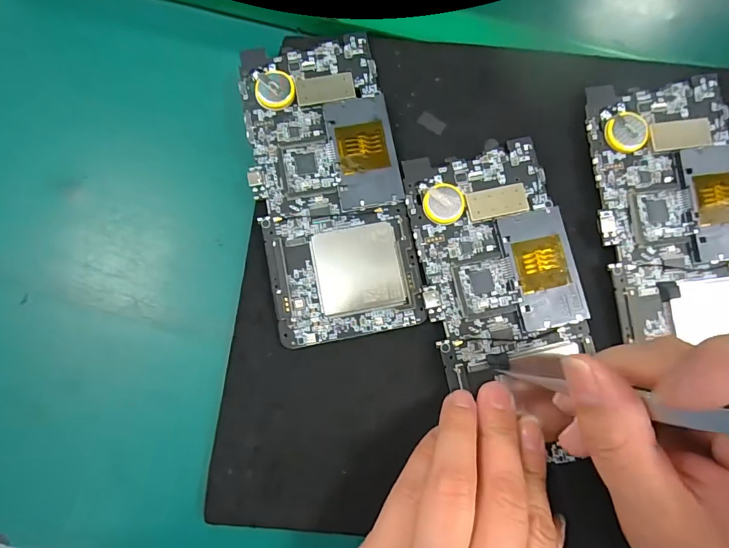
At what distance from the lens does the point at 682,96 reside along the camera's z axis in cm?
20.5

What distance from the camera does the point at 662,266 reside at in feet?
0.65

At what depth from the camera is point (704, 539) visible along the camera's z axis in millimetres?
123

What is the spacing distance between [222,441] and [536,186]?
198 millimetres

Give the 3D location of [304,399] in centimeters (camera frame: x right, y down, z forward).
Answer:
(-2.9, 6.1, 19.3)

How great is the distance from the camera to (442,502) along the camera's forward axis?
5.50 inches

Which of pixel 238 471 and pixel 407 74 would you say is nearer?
pixel 238 471

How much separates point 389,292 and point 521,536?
10.9cm

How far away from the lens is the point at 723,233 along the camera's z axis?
19.5cm

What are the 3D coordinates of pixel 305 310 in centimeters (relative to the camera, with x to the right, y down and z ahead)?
(-2.9, 1.8, 19.4)

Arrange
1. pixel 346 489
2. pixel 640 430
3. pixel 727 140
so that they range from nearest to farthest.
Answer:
pixel 640 430
pixel 346 489
pixel 727 140

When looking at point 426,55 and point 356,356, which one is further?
point 426,55

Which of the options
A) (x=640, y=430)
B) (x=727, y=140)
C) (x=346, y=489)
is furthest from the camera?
(x=727, y=140)

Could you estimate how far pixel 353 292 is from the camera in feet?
0.64

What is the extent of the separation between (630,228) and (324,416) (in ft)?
0.58

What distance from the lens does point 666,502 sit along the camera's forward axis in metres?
0.13

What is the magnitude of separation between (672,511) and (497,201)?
136 mm

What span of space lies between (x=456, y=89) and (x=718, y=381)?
17.4 cm

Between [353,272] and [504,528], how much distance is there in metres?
0.12

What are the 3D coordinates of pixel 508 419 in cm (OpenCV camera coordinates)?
(6.3, 6.4, 17.4)

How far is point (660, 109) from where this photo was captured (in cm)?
20.4

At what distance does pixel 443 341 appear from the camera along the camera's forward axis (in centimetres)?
19.2

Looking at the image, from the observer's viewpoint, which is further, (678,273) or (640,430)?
(678,273)
